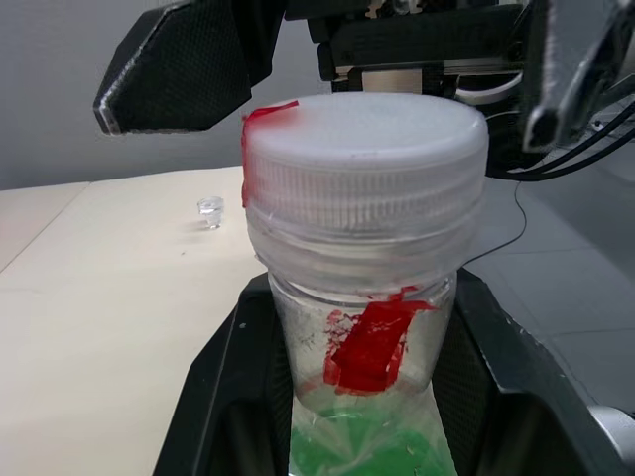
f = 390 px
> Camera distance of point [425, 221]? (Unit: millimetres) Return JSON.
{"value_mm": 53}
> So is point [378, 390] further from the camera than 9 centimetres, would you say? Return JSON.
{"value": false}
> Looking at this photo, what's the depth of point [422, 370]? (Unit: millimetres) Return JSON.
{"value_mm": 67}
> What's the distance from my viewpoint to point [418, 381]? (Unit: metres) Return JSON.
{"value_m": 0.069}
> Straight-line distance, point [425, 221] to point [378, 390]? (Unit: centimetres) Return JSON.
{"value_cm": 2.9}
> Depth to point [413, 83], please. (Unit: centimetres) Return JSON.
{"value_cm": 10.7}
